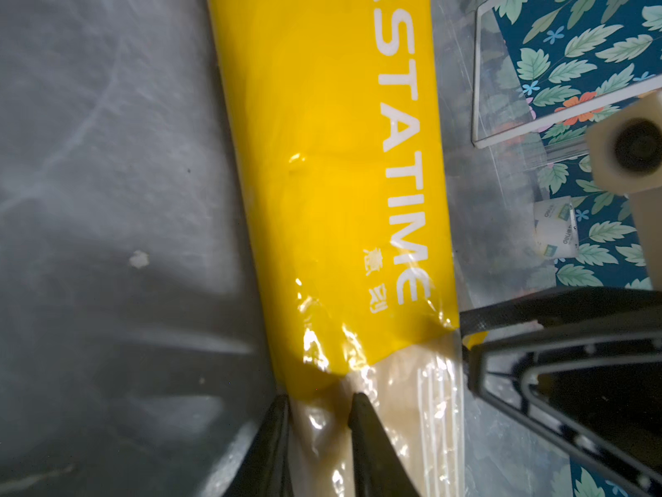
Q1. What distance separates the point at [227, 267] from the camera? Roughly is fine.
A1. Approximately 98 mm

Q2. What distance separates the point at [537, 247] from the camera? Roughly is fine.
A2. Approximately 510 mm

Q3. What distance separates the point at [341, 273] from the camera? Roughly is fine.
A3. Approximately 95 mm

